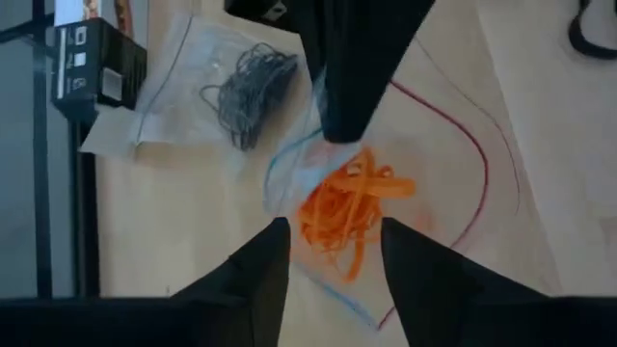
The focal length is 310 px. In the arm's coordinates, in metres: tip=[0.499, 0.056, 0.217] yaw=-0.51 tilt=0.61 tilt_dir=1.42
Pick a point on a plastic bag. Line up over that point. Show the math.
Plastic bag: pixel (215, 86)
Going straight down, the gripper lands at: (373, 239)
Gap right in the image: about -0.160 m
Gap up in the image: about 0.166 m
Image right, in the arm's axes = (cos(yaw), sin(yaw)) = (cos(-0.51), sin(-0.51)) = (0.873, -0.488)
Image up, in the arm's axes = (-sin(yaw), cos(yaw)) = (0.488, 0.873)
Move = gap right * image right + gap up * image up = -0.160 * (0.873, -0.488) + 0.166 * (0.488, 0.873) = (-0.059, 0.223) m
Target = tip + move = (0.499, 0.056) + (-0.059, 0.223) = (0.440, 0.279) m
Distance to move = sqrt((-0.059)^2 + 0.223^2) = 0.231 m
Lined up before the move (within 0.02 m)? 0.231 >= 0.02, so no
